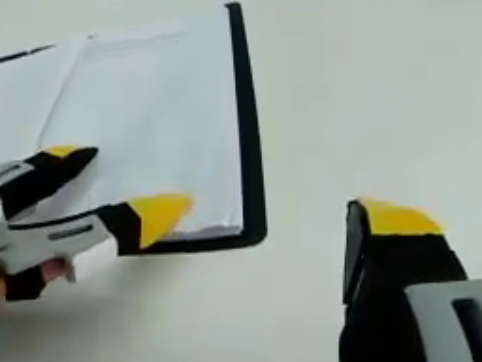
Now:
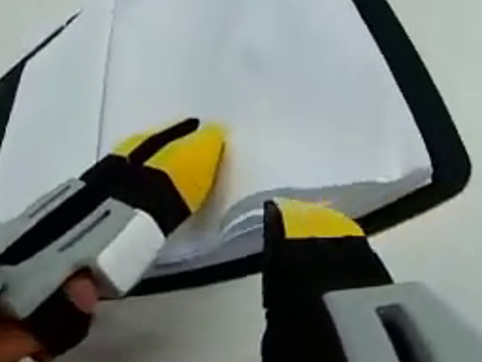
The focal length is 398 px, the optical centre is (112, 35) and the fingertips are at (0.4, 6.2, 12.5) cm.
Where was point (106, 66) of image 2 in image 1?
[56, 100]
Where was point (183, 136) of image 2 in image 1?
[91, 158]
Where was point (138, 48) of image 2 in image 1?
[83, 96]
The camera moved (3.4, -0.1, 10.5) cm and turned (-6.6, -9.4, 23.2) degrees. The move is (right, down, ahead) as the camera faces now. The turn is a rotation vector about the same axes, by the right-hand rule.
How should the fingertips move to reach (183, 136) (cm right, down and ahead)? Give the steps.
In image 1: (91, 158)
Lens distortion: too large to triangulate
Depth by eye ≈ 20.1 cm
Right of the camera ≈ 3.7 cm
Down from the camera ≈ 5.3 cm
Offset = (right, down, depth) − fingertips = (3.7, 5.3, 20.1) − (0.4, 6.2, 12.5) = (3.3, -0.9, 7.6) cm
Between the fingers? no
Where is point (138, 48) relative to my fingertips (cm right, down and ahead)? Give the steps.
In image 1: (83, 96)
Lens distortion: small
Corrected for the turn = (83, 96) rotated by (6.6, 9.4, -23.2) degrees = (164, 44)
Disparity in x = 164 − 138 = 26 px
Pixels from centre = 164 − 112 = 52 px
Depth = (focal length × move right − pixels from centre × move ahead) ÷ disparity = (398 × 3.4 − 52 × 10.5) ÷ 26 = (1353.2 − 546) ÷ 26 = 807.2 ÷ 26 = 31.0 cm
Right of the camera = (x − centre x) × depth ÷ focal length = (138 − 112) × 31.0 ÷ 398 = 2.0 cm
Down from the camera = (y − centre y) × depth ÷ focal length = (48 − 35) × 31.0 ÷ 398 = 1.0 cm
Offset = (right, down, depth) − fingertips = (2.0, 1.0, 31.0) − (0.4, 6.2, 12.5) = (1.6, -5.2, 18.5) cm
Between the fingers? no
